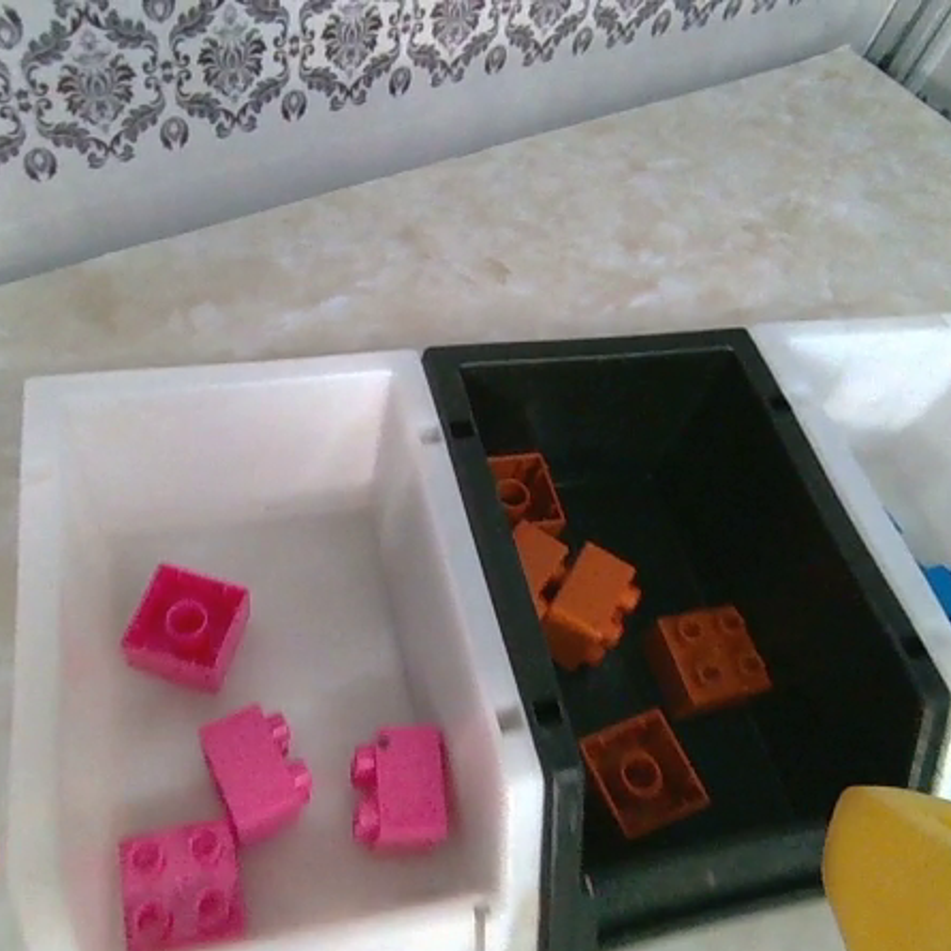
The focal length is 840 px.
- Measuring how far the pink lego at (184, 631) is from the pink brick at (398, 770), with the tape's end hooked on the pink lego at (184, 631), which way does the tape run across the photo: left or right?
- right
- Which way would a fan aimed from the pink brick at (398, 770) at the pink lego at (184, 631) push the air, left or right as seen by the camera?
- left
